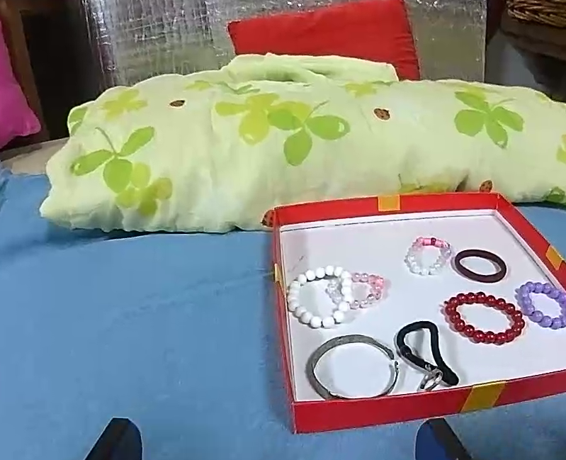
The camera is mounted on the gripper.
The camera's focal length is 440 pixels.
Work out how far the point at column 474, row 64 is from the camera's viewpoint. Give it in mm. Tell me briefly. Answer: The camera is separated from the point at column 474, row 64 by 977 mm.
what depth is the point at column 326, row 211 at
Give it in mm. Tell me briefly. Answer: The camera is separated from the point at column 326, row 211 by 474 mm.
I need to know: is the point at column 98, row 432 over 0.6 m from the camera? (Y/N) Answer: N.
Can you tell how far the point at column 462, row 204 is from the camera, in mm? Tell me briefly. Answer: In this image, the depth of the point at column 462, row 204 is roughly 474 mm.
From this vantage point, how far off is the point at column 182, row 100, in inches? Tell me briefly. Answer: The point at column 182, row 100 sits 21.4 in from the camera.
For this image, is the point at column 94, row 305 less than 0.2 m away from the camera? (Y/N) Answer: N.
